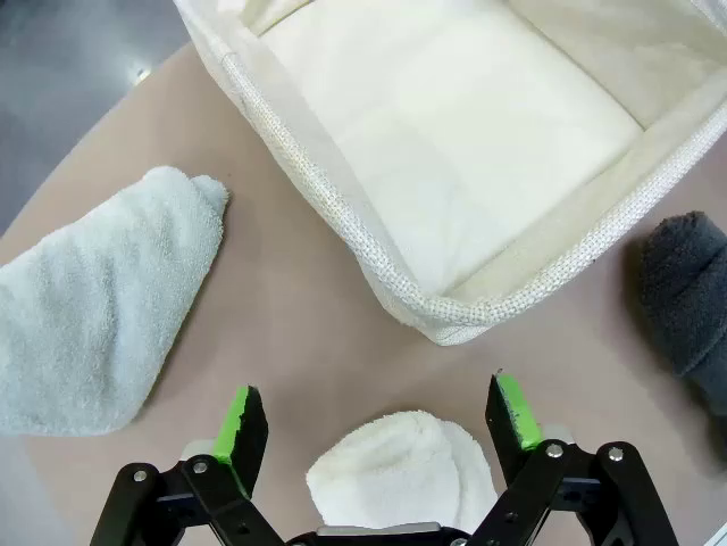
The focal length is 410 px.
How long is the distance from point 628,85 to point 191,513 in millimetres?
315

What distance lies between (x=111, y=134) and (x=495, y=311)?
34.3 cm

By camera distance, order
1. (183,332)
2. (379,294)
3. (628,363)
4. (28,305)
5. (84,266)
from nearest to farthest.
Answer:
(379,294)
(28,305)
(84,266)
(628,363)
(183,332)

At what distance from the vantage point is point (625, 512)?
6.7 centimetres

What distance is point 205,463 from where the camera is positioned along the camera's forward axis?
92 millimetres

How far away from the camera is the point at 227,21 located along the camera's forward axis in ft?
0.669

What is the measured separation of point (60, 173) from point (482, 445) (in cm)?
41.2

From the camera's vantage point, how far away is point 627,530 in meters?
0.063

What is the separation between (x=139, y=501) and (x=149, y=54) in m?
1.866

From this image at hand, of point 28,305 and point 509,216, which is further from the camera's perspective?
point 509,216

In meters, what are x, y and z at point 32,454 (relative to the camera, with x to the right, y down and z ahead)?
(-0.319, 0.171, 0.278)

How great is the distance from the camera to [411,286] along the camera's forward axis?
10.7 centimetres

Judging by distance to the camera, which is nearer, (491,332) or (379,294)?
(379,294)

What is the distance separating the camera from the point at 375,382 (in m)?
0.242

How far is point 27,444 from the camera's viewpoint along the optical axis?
280 mm

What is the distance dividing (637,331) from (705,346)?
6.3 cm

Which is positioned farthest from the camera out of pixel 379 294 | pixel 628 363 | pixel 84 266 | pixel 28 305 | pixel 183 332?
pixel 183 332

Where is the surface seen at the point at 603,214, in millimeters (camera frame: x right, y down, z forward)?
(74, -19, 110)

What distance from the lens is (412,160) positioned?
24.8 cm

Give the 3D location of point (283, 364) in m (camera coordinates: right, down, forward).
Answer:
(-0.049, 0.054, 0.251)

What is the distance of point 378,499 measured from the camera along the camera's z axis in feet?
0.545

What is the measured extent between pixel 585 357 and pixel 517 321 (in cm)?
5.1

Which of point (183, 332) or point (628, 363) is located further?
point (183, 332)
